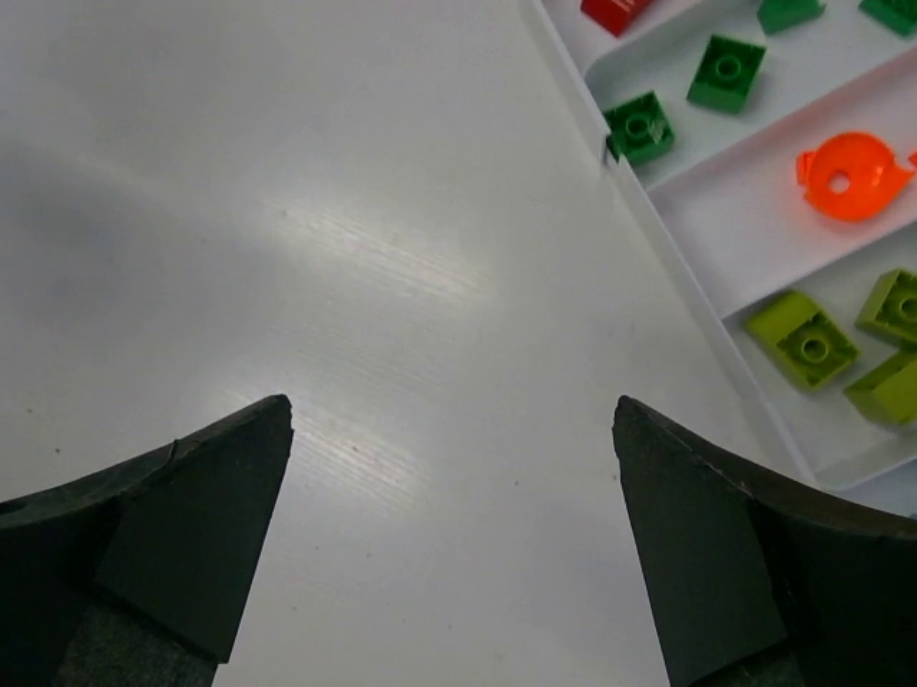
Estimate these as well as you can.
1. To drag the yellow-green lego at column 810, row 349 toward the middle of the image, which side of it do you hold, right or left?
left
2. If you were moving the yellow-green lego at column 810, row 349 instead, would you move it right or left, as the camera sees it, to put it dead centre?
left
